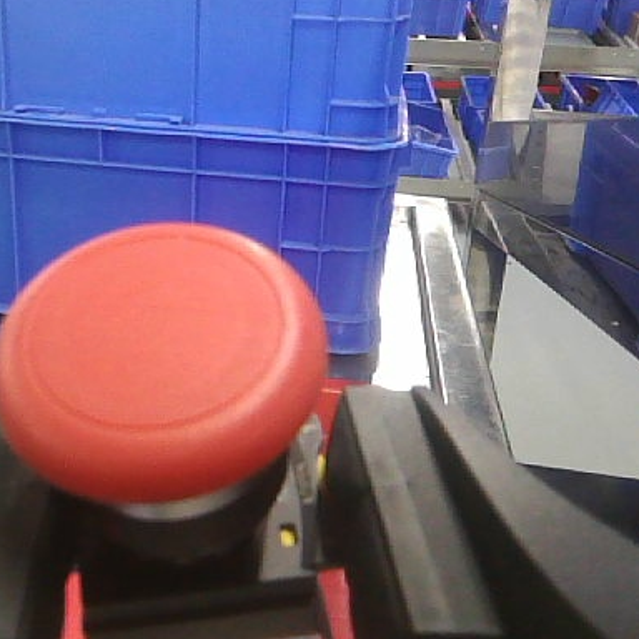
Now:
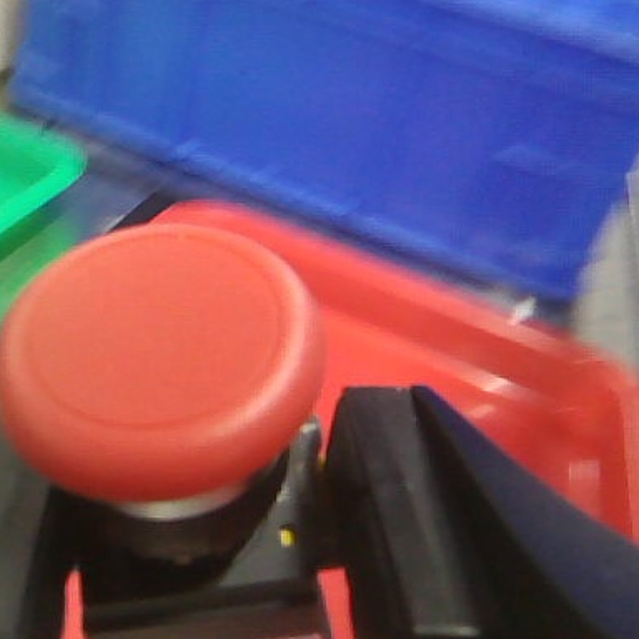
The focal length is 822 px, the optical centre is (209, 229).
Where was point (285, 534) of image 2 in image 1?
moved
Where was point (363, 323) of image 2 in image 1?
hidden
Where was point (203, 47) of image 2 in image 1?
[27, 212]
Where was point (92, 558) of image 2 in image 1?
on the gripper
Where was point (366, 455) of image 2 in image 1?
on the gripper
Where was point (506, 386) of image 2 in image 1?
hidden
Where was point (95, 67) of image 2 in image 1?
out of view
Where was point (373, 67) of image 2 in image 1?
[168, 196]
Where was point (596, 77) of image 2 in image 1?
[335, 165]
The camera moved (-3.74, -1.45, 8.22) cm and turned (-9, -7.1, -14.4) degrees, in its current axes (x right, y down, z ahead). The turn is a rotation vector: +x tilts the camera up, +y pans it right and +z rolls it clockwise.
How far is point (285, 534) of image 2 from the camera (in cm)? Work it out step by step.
Same point in image 1: it moved, so can't triangulate
Depth by eye ≈ 10.0 cm
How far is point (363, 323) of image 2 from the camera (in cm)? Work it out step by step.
Same point in image 1: hidden, so can't triangulate
Depth by eye ≈ 44.0 cm
